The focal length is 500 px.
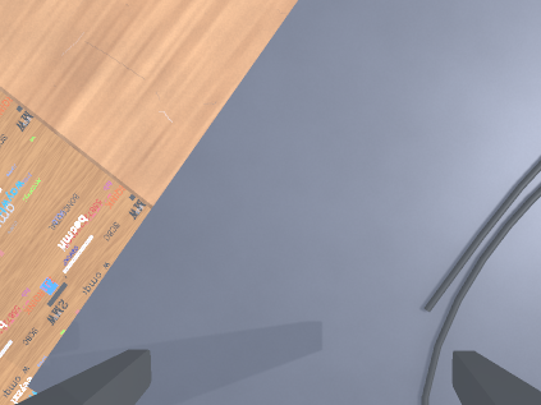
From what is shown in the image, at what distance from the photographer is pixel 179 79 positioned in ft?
0.680

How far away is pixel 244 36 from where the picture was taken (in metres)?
0.204

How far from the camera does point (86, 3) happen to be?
210 mm

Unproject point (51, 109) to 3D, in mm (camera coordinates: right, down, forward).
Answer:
(-87, -37, 214)

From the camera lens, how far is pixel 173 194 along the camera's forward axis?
20.9 centimetres

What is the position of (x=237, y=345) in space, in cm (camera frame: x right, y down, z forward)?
(-1.4, 6.0, 20.8)

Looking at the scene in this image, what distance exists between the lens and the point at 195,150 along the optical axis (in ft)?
0.680

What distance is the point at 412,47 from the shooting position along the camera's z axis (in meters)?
0.196

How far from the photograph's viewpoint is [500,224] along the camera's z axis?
0.637 feet

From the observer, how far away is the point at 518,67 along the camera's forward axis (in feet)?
0.628

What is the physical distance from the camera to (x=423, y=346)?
19.9 centimetres
